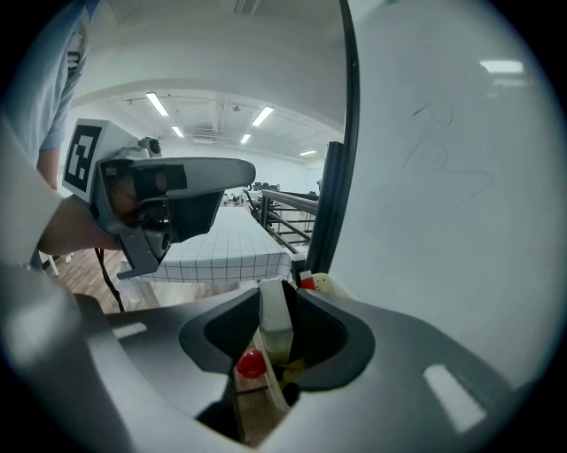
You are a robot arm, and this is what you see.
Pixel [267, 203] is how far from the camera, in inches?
59.9 inches.
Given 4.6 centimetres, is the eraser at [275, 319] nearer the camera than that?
No.
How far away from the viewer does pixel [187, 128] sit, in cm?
385.8 centimetres.
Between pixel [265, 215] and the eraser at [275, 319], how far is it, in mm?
1492 millimetres.
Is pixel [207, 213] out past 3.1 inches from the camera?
Yes.
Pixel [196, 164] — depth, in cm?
8.8 centimetres.
